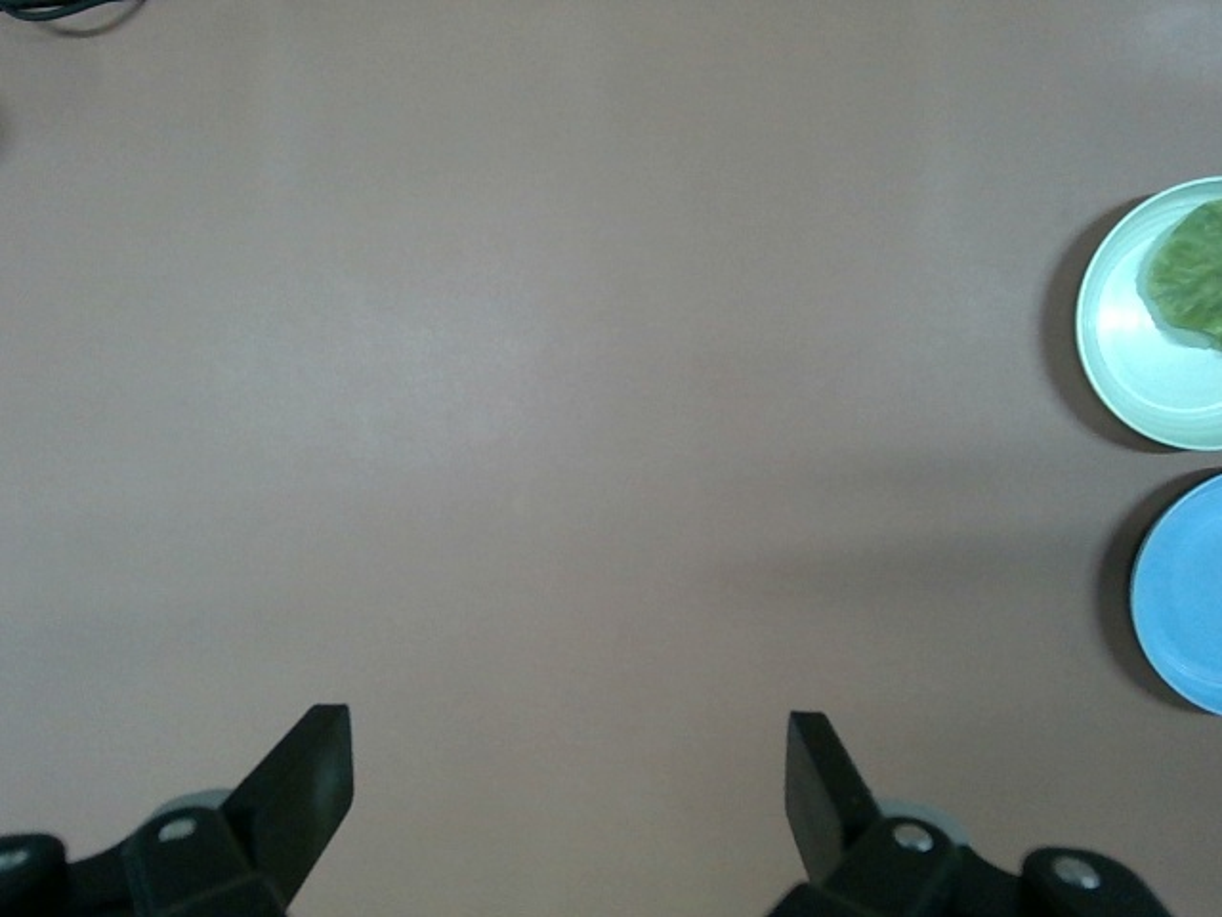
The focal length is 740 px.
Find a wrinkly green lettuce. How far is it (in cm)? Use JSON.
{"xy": [1186, 266], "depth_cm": 55.7}
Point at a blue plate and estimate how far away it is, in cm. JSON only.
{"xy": [1177, 574], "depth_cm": 56.4}
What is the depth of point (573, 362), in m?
0.590
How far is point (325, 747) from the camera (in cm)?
13.7
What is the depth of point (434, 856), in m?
0.621
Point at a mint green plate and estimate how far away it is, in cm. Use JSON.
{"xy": [1156, 373], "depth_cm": 56.5}
